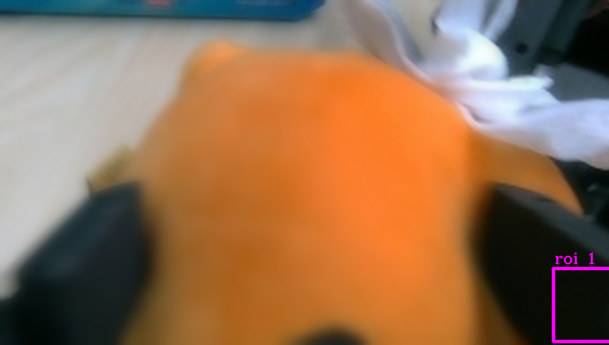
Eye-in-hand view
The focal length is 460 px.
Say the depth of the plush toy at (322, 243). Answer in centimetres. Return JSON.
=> {"answer_cm": 8.4}
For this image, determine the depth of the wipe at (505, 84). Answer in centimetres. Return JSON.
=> {"answer_cm": 11.0}
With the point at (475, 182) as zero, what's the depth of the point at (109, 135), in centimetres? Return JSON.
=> {"answer_cm": 10.6}
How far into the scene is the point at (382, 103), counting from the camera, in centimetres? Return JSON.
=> {"answer_cm": 10.1}
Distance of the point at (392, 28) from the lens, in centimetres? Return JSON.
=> {"answer_cm": 11.6}
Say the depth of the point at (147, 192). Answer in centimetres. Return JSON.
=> {"answer_cm": 8.9}
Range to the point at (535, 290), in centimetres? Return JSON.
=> {"answer_cm": 7.9}
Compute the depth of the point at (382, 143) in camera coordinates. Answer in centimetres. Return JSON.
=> {"answer_cm": 9.5}
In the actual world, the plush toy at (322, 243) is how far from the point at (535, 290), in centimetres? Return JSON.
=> {"answer_cm": 3.6}
